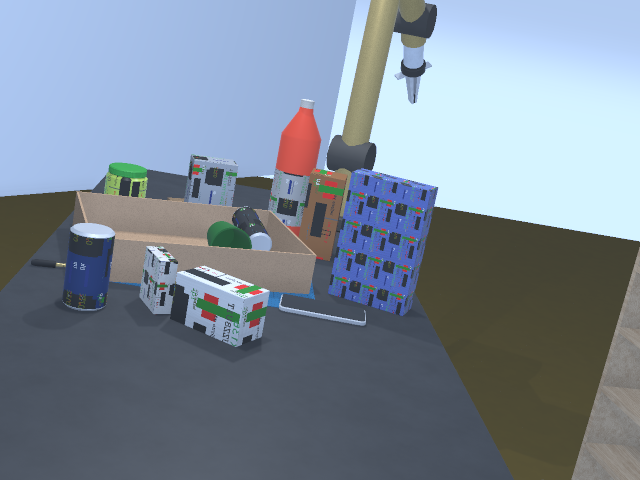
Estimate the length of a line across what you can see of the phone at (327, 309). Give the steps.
Physical size ≈ 15.0 cm
Edges: (280, 301), (365, 317)
Size in pixels = √((365 - 280)² + (317 - 301)²) = 86 px
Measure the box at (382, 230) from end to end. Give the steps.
Physical size ≈ 23.9 cm
Edges: (366, 304), (395, 177)
Size in pixels = √((395 - 366)² + (304 - 177)²) = 130 px
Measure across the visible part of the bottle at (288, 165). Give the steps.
Physical size ≈ 7.8 cm
Edges: (276, 163), (312, 169)
Size in pixels = √((312 - 276)² + (169 - 163)²) = 36 px
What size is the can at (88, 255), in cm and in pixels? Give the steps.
Physical size ≈ 13.2 cm
Edges: (82, 310), (93, 223)
Size in pixels = √((93 - 82)² + (310 - 223)²) = 88 px
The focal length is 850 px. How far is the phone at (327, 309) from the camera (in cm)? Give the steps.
Distance from the camera = focal length · physical size / size in pixels = 850 · 15.0 / 86 = 148.3 cm
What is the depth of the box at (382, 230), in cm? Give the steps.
Distance from the camera = focal length · physical size / size in pixels = 850 · 23.9 / 130 = 156.3 cm
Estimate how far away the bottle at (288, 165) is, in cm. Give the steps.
Distance from the camera = focal length · physical size / size in pixels = 850 · 7.8 / 36 = 184.2 cm
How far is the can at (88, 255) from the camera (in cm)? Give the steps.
Distance from the camera = focal length · physical size / size in pixels = 850 · 13.2 / 88 = 127.5 cm
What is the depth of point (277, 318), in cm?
140.8
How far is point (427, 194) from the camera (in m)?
1.480
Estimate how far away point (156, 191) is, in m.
2.107
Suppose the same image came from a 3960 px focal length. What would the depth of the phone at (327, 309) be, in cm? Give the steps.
Distance from the camera = focal length · physical size / size in pixels = 3960 · 15.0 / 86 = 690.7 cm
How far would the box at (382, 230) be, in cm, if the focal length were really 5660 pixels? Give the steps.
Distance from the camera = focal length · physical size / size in pixels = 5660 · 23.9 / 130 = 1040.6 cm
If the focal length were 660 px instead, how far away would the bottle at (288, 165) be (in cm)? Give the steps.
Distance from the camera = focal length · physical size / size in pixels = 660 · 7.8 / 36 = 143.0 cm
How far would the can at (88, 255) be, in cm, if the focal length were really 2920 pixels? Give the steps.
Distance from the camera = focal length · physical size / size in pixels = 2920 · 13.2 / 88 = 438.0 cm
